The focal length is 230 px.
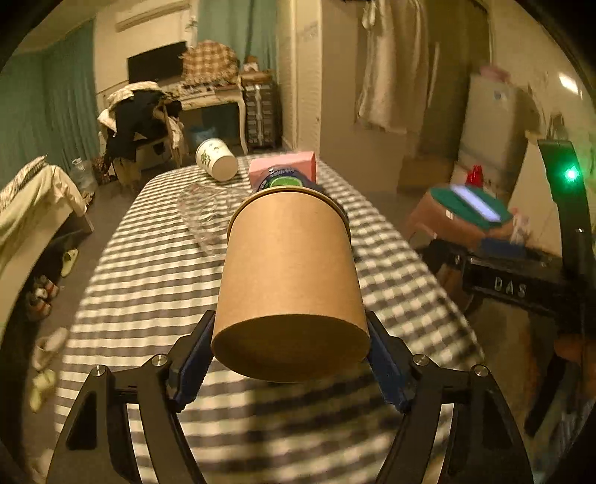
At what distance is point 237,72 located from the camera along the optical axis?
1.78 meters

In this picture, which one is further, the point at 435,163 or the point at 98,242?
the point at 435,163

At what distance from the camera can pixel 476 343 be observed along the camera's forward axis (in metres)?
0.14

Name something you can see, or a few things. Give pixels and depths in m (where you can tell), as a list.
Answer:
- brown paper cup [288, 275]: 0.080 m
- checkered table [148, 282]: 0.206 m
- clear plastic sheet [203, 212]

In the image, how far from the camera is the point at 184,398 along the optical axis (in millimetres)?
62

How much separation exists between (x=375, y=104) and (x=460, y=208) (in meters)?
0.94

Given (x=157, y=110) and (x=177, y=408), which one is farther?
(x=157, y=110)

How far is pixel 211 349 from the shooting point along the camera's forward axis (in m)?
0.09

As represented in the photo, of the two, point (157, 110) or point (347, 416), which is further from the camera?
point (157, 110)

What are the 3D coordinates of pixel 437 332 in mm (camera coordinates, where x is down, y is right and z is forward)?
(65, 124, 155)

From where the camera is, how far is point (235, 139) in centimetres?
229.1

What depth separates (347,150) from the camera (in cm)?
120.9

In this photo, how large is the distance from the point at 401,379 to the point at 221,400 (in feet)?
0.38

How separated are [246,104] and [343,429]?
2336 millimetres

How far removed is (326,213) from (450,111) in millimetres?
1824

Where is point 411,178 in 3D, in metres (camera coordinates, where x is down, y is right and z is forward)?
(-0.558, 0.895, 1.443)

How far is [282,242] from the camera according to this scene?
0.303 ft

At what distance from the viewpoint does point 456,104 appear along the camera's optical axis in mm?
1060
